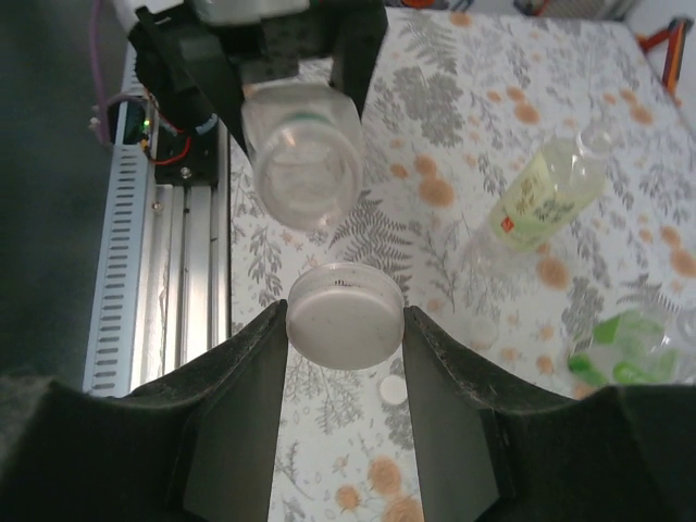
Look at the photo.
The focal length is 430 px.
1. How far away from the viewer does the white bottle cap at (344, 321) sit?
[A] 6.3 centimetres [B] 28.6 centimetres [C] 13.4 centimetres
C
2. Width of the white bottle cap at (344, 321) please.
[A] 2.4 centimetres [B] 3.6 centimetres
B
